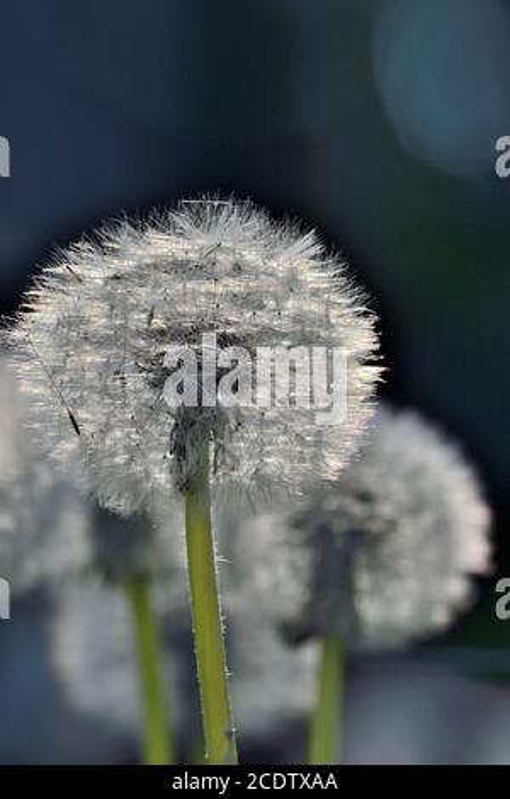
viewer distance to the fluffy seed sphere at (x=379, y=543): 14.7in
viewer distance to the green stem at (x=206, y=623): 10.4in
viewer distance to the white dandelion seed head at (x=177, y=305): 10.9in
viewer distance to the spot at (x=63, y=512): 14.7in
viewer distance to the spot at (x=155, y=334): 10.9in
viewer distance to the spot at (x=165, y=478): 10.7in
